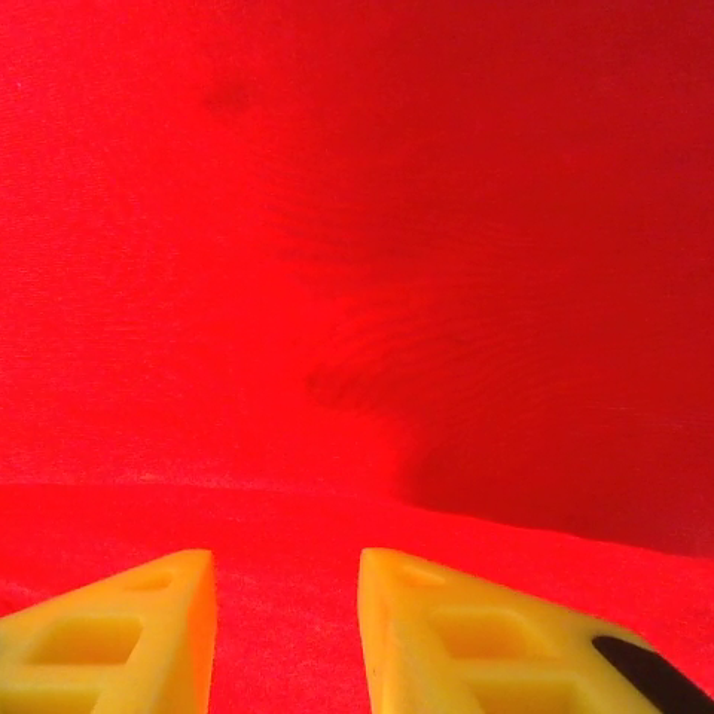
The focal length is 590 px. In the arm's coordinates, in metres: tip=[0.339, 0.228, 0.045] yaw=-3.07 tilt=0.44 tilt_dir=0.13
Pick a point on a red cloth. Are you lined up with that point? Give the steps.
Red cloth: pixel (271, 283)
Where the gripper would land: (343, 477)
Gap right in the picture ≈ -0.016 m
Gap up in the picture ≈ 0.037 m
Picture right, in the arm's axes = (cos(yaw), sin(yaw)) = (cos(-3.07), sin(-3.07)) = (-0.997, -0.072)
Picture up, in the arm's axes = (-sin(yaw), cos(yaw)) = (0.072, -0.997)
Move = gap right × picture right + gap up × picture up = -0.016 × (-0.997, -0.072) + 0.037 × (0.072, -0.997) = (0.019, -0.036) m
Target = tip + move = (0.339, 0.228) + (0.019, -0.036) = (0.358, 0.192) m
Length of the move = √(0.019² + (-0.036)²) = 0.041 m
Lined up (within 0.02 m)? 0.041 ≥ 0.02, so no
